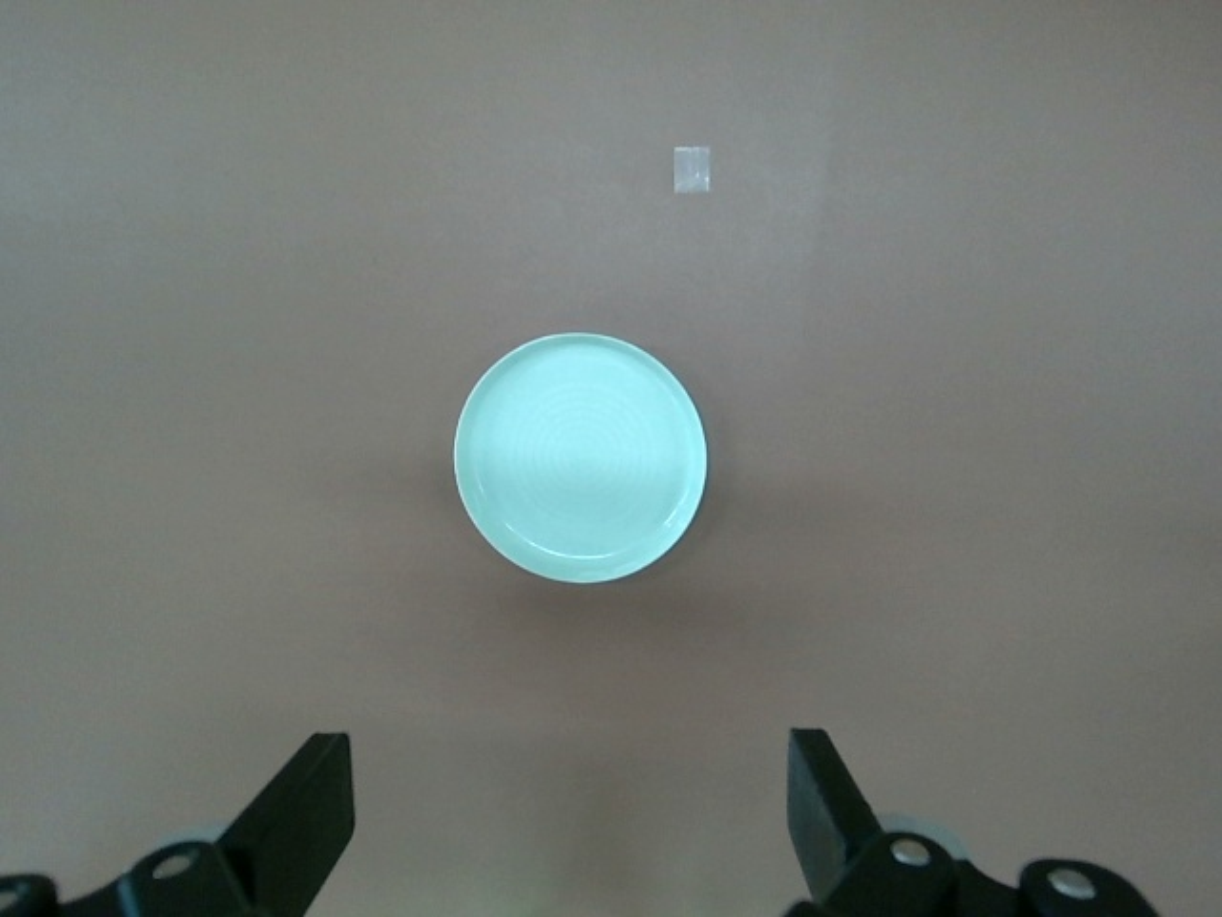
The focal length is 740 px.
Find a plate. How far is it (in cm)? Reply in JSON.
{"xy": [579, 440], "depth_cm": 54.9}
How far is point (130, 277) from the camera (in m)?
0.546
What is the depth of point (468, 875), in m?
0.632
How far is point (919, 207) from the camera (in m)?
0.503
